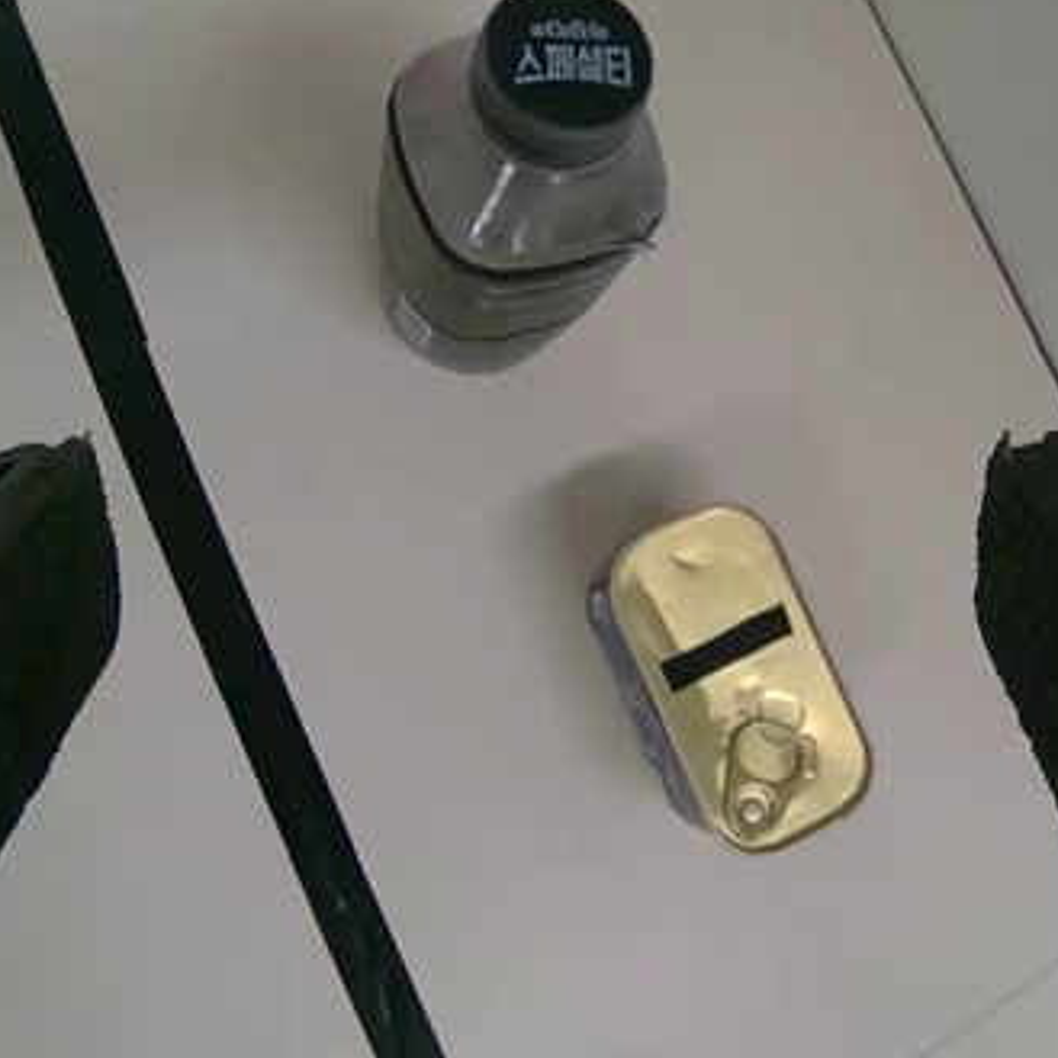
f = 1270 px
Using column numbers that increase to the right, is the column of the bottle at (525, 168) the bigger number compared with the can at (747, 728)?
no

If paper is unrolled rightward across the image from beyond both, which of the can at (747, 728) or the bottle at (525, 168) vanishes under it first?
the bottle

